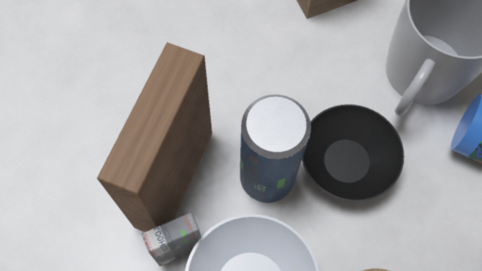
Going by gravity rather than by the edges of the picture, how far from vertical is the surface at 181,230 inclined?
About 90°
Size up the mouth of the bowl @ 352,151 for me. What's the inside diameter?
About 9.3 centimeters
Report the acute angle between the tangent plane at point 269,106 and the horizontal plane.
About 0°
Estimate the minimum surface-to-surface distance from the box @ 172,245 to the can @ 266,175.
About 5.8 centimeters
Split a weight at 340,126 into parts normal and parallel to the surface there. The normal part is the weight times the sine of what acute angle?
About 46°
